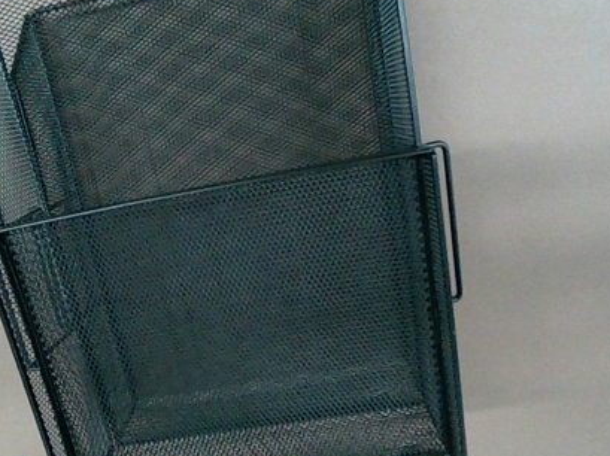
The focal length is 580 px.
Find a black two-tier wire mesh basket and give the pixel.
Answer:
(222, 279)

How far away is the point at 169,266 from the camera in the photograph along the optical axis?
1.484 feet

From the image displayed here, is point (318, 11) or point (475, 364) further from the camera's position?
point (475, 364)

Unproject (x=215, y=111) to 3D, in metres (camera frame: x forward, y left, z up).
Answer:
(0.433, 0.067, 0.087)

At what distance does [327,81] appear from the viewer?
433 mm

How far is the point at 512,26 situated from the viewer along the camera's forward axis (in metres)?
0.433

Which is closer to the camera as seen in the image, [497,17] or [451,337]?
[451,337]

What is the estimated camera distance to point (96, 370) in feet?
1.359

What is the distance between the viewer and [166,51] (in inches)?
16.64

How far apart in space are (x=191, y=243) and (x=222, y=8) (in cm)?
17.5

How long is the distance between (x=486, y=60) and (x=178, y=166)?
23.8cm

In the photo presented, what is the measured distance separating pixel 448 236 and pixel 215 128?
19.6 cm

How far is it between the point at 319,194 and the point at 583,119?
0.198m

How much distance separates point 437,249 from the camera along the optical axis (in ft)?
1.057

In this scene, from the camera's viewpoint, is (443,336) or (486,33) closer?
(443,336)

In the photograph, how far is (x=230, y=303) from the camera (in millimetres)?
461

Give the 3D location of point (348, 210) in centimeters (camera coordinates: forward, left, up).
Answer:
(45.1, -3.2, 1.3)

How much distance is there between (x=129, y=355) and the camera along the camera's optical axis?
1.524 feet
